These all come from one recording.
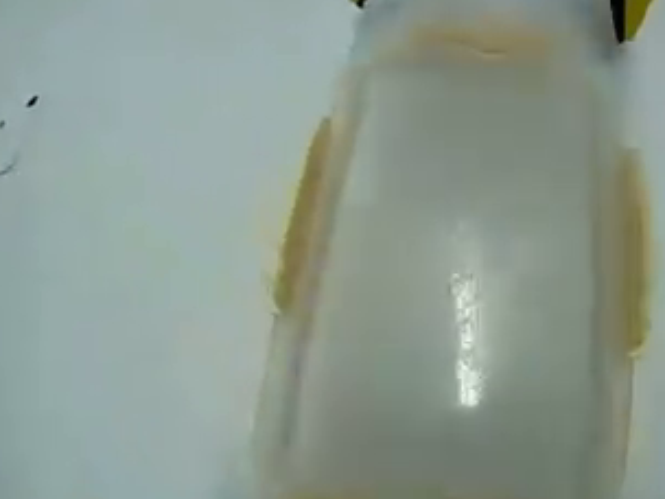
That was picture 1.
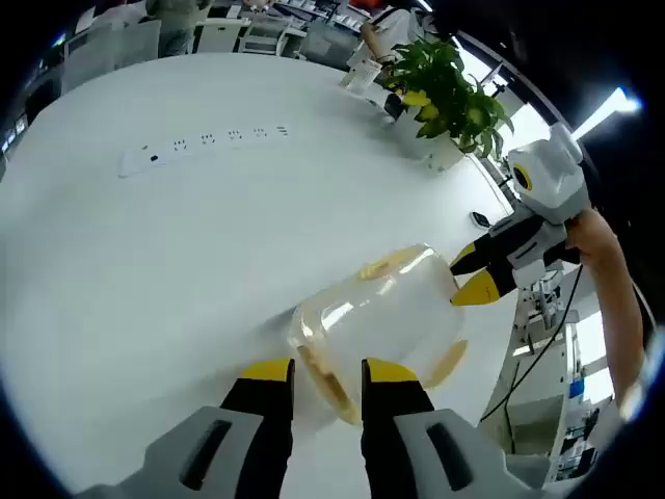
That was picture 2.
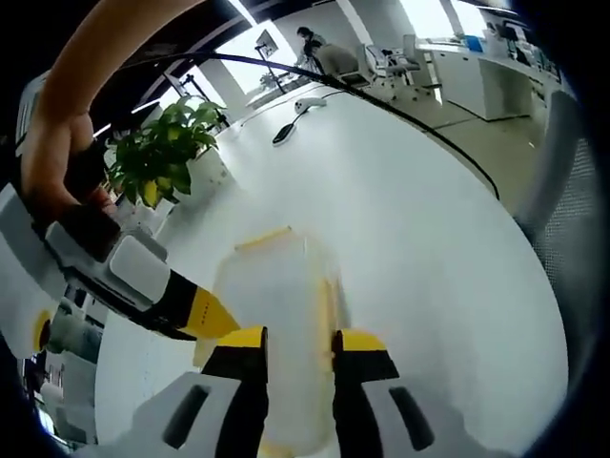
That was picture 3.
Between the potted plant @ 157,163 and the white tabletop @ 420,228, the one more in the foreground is the white tabletop.
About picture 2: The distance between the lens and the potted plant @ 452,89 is 31 cm.
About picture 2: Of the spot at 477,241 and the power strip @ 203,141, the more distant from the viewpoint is the power strip @ 203,141.
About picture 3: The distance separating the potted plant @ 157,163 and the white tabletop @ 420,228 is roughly 54 cm.
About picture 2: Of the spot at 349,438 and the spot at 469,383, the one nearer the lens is the spot at 349,438.
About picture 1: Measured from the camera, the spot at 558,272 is 14 cm away.
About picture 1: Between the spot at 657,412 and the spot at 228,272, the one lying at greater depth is the spot at 228,272.
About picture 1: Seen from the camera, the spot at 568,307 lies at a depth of 13 cm.
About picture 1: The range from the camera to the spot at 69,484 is 16 cm.
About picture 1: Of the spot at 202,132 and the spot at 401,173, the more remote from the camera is the spot at 202,132.
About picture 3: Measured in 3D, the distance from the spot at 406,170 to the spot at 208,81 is 440 cm.
